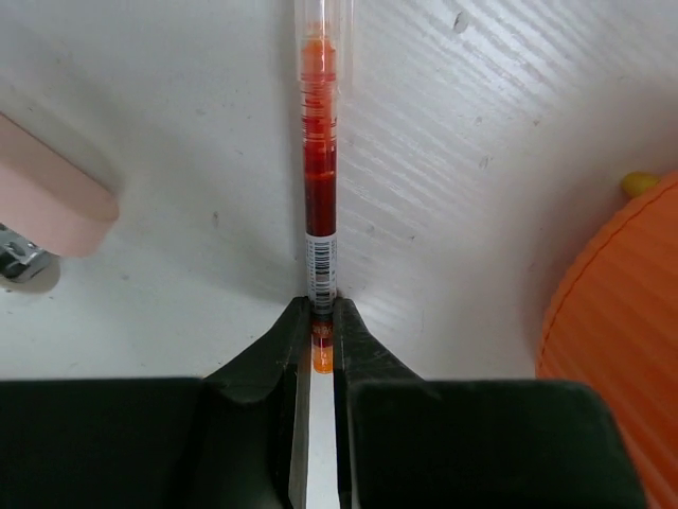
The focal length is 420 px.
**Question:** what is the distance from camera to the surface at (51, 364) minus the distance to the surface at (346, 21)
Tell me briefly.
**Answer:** The surface at (51, 364) is farther by 4.6 cm.

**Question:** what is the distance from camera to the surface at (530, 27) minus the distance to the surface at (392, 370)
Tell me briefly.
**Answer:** The surface at (530, 27) is farther by 3.2 cm.

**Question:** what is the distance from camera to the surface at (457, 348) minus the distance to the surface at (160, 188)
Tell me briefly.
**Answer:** The surface at (457, 348) is farther by 3.3 cm.

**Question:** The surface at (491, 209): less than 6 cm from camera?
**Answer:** no

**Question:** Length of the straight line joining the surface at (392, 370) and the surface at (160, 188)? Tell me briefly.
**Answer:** 9.4 cm or so.

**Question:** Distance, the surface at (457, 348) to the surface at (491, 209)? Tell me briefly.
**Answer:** Somewhere around 5.7 cm.

